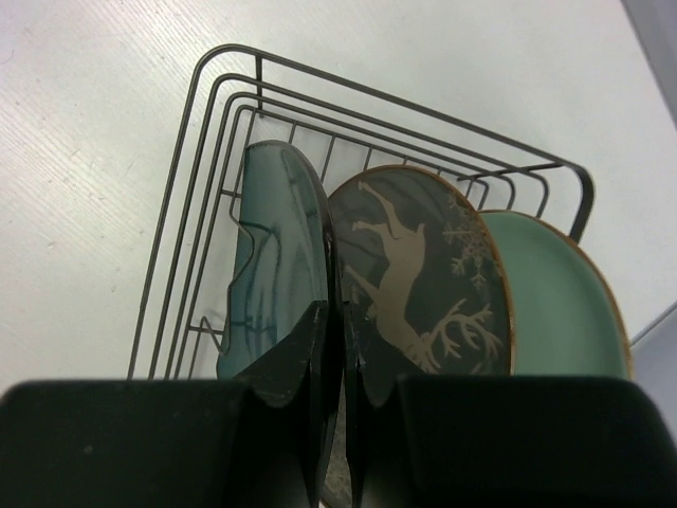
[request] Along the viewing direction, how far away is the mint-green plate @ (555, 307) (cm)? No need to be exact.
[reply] 24 cm.
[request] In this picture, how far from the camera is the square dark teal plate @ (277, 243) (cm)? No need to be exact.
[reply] Somewhere near 21 cm.
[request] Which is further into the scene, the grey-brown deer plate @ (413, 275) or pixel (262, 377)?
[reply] The grey-brown deer plate @ (413, 275) is further.
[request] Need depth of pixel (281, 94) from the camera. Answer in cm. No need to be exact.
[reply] It's 31 cm away.
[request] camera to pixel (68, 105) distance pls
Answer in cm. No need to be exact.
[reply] Close to 29 cm.
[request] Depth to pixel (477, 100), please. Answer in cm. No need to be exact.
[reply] 35 cm.
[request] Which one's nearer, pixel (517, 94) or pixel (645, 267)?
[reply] Closer: pixel (517, 94)
